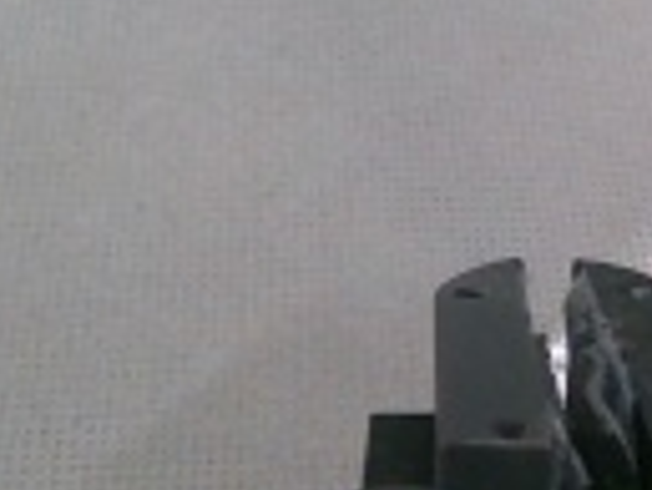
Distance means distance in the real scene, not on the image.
point column 174, row 37 / point column 467, row 113 distance: 5 centimetres
point column 48, row 255 / point column 285, row 17 distance: 5 centimetres
point column 583, row 219 / point column 108, row 335 distance: 7 centimetres
depth reading for point column 174, row 37: 17 centimetres
point column 48, row 255 camera distance: 16 centimetres
camera depth of point column 583, row 219: 16 centimetres
